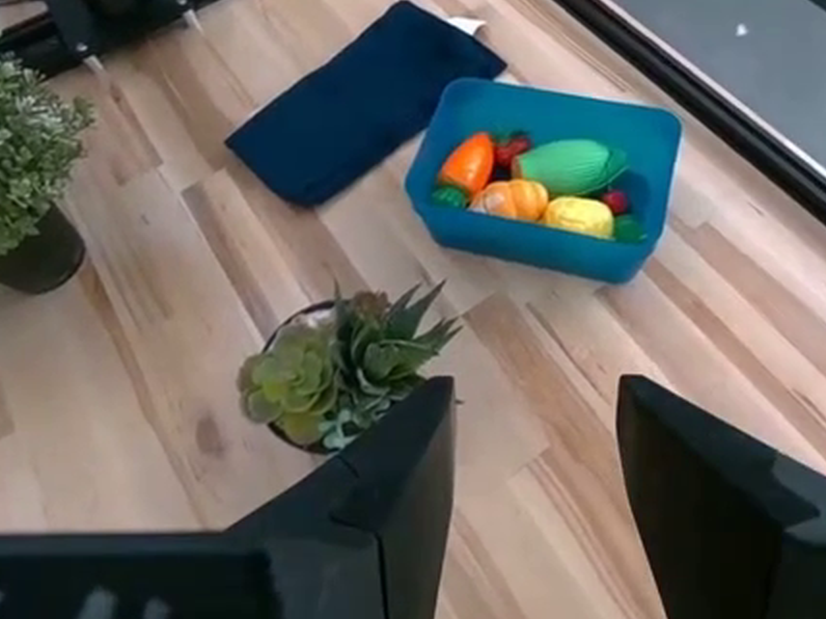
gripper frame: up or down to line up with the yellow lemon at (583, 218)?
For pointing at the yellow lemon at (583, 218), the required vertical shift in the gripper's frame is down.
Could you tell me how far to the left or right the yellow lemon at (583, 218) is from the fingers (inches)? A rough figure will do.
Measured sideways from the fingers, the position of the yellow lemon at (583, 218) is 2 in right.
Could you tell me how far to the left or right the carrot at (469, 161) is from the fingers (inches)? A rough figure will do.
Measured sideways from the fingers, the position of the carrot at (469, 161) is 1 in left.
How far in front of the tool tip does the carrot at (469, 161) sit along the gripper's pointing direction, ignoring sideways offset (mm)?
Along the tool axis, the carrot at (469, 161) sits beyond the tool tip by 410 mm.
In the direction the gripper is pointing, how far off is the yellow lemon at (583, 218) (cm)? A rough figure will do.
Ignoring sideways offset, the yellow lemon at (583, 218) is ahead of the fingertips along the approach axis by 35 cm.
